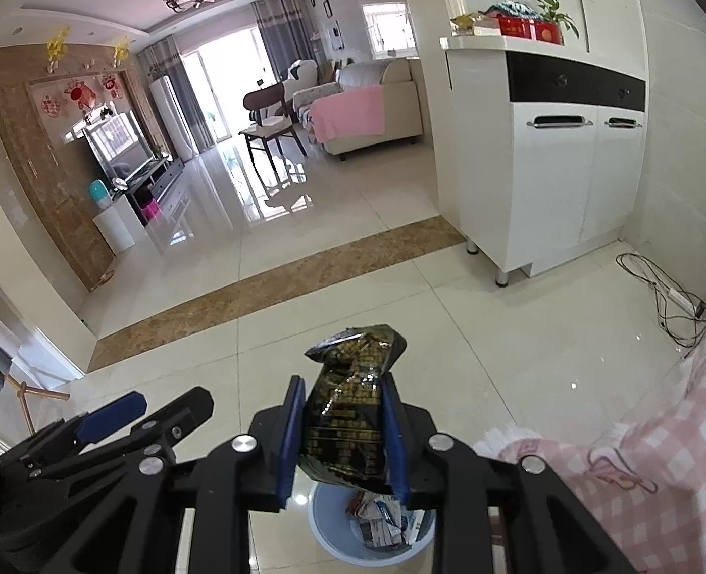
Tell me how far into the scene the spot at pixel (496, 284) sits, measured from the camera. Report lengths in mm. That's 1098 millimetres.
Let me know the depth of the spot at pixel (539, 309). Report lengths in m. 0.969 metres.
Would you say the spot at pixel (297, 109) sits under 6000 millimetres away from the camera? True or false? True
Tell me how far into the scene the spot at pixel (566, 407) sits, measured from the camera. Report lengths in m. Somewhere near 0.696 metres.
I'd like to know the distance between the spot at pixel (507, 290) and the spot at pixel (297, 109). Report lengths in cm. The distance is about 306.5 centimetres.
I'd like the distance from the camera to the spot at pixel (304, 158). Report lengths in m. Estimated at 2.686 metres.
